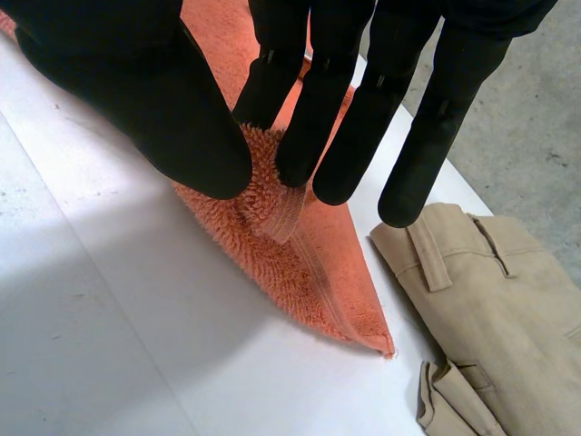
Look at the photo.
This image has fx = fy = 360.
(1) What distance separates the orange towel at pixel (319,272) from the camera in cm? Leave out the unit.
Solution: 18
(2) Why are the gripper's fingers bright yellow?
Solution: The gripper's fingers are black, not bright yellow.
(3) Pixel (338,293) is how far from the camera in cm? Leave out the unit.
Solution: 19
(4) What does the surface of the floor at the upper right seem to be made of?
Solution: Concrete
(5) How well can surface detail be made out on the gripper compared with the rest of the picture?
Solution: Poorly; the gripper is very dark
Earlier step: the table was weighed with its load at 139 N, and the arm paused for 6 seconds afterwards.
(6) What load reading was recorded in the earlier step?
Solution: The recorded load reading was 139 N.
